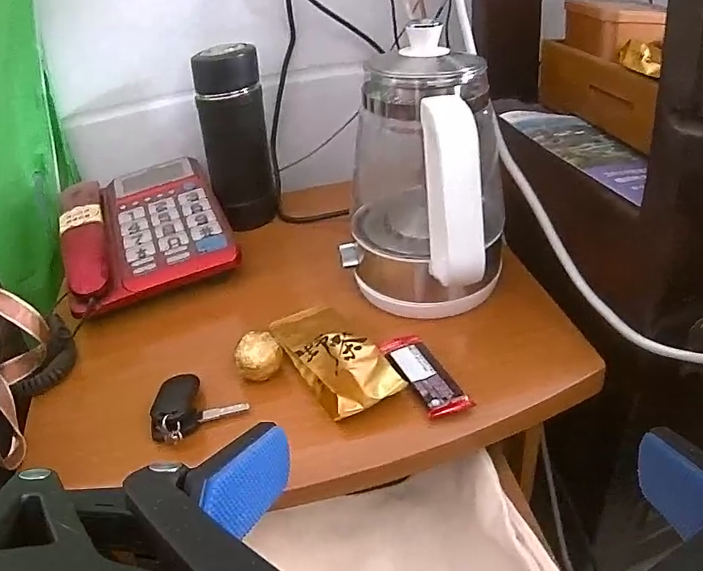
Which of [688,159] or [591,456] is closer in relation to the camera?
[688,159]

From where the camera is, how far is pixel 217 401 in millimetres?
453

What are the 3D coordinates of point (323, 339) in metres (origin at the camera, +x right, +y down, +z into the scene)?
(-0.022, 0.042, 0.467)

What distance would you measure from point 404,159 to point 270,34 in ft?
1.104

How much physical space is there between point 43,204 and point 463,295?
19.82 inches

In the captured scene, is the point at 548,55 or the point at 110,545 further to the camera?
the point at 548,55

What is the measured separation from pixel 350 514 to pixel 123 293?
0.288 metres

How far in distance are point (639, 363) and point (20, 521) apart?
1.481 ft

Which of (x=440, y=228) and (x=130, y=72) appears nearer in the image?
(x=440, y=228)

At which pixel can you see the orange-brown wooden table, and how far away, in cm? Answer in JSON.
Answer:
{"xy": [502, 361], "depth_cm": 45.8}

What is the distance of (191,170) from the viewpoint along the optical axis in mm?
678

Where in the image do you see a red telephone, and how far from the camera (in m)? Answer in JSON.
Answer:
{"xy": [148, 233], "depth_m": 0.592}

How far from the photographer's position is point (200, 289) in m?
0.585

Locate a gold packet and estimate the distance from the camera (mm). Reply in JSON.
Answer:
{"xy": [336, 361], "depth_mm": 451}

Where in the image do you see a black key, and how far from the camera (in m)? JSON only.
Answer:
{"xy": [177, 408], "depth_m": 0.418}

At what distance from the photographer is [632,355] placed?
43.8cm

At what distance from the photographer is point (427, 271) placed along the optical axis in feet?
1.567

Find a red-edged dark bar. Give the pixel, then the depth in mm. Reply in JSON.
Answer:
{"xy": [425, 376], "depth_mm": 439}

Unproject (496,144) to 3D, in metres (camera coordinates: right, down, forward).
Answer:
(0.117, -0.117, 0.472)

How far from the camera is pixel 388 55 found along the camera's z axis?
44.2cm

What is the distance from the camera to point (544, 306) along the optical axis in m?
0.508

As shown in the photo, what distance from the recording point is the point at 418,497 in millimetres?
519

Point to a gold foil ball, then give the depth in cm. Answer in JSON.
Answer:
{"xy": [257, 354], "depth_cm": 45.1}
